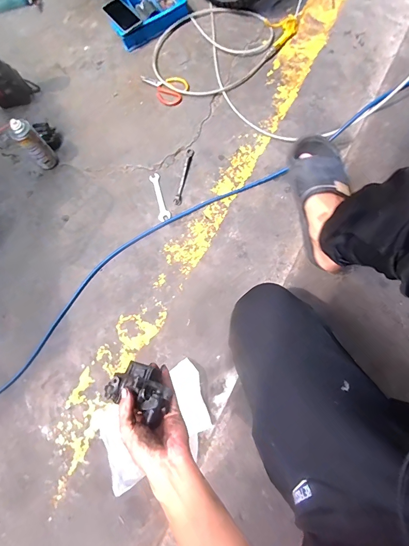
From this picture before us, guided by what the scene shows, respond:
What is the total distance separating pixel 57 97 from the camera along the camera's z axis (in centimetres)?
112.0

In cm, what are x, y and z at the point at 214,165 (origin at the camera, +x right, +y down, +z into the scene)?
(2.9, -32.9, 101.6)

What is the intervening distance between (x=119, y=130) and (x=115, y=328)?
2.073 feet

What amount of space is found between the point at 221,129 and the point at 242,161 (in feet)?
0.430

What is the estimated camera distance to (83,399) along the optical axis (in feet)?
2.879

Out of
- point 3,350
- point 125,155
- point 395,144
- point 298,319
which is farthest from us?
point 125,155

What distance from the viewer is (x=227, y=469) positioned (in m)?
0.672

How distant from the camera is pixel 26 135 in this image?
3.036ft

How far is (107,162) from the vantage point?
3.441ft

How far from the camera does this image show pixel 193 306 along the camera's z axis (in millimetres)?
917

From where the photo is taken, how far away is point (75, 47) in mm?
1170

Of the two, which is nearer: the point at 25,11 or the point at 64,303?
the point at 64,303

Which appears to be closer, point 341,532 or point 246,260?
point 341,532

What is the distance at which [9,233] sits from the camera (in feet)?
3.299

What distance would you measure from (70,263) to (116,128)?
46.2 cm

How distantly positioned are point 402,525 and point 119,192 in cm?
97.2

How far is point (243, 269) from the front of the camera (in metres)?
0.932

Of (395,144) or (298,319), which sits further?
(395,144)

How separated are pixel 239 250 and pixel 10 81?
2.872 ft

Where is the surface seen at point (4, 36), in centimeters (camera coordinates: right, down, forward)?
(-72.2, -85.3, 119.4)

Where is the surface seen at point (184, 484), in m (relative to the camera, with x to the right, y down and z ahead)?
(-0.025, 0.269, 0.421)

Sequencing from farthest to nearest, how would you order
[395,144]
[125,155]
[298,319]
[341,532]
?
1. [125,155]
2. [395,144]
3. [298,319]
4. [341,532]

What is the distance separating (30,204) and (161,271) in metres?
0.467
